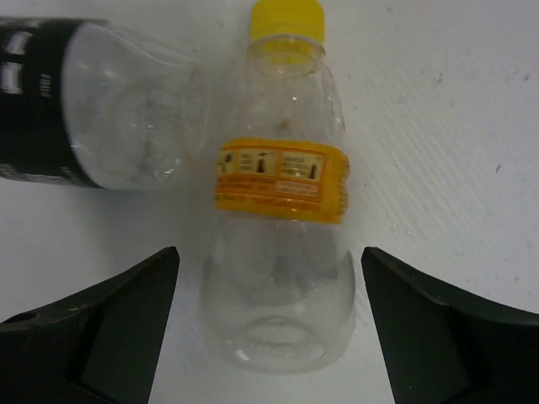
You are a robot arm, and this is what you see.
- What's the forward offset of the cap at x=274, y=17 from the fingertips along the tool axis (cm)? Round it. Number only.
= 7
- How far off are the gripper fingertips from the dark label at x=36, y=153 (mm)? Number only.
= 98
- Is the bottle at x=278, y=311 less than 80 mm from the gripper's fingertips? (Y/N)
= Y
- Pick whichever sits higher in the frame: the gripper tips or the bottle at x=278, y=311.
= the gripper tips
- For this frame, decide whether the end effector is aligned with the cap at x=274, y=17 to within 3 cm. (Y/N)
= N
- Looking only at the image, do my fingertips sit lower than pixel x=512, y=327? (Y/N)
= N
